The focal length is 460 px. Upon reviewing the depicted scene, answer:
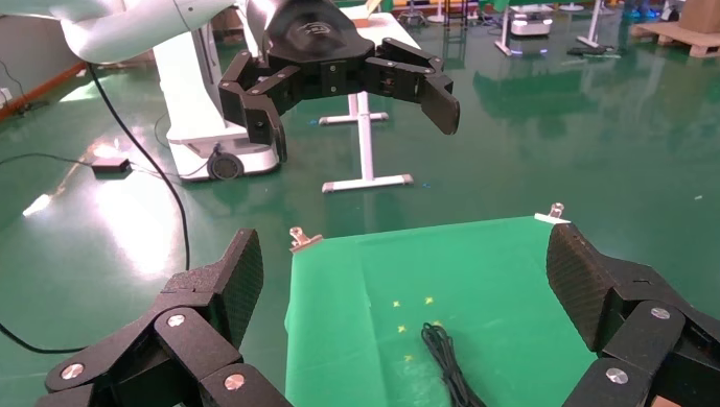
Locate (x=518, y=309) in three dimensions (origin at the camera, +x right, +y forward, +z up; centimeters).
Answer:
(27.2, 76.6, -18.2)

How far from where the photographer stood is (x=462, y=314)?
2.501ft

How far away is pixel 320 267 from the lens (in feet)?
2.894

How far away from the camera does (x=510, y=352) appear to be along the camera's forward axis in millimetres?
689

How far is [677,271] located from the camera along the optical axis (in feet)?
2.901

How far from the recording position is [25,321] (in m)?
0.870

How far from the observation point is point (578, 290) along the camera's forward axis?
0.413 ft

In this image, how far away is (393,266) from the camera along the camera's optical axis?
877mm

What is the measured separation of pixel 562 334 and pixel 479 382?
6.88 inches

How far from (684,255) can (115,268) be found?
4.006 ft

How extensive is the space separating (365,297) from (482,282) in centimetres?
21.8

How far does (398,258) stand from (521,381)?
334 millimetres

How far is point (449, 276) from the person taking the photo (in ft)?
2.780

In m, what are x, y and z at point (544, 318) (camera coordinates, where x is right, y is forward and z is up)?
(0.309, 0.745, -0.193)

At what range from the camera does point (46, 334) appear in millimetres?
838

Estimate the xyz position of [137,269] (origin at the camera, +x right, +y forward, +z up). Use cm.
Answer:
(-48.1, 99.5, -14.4)
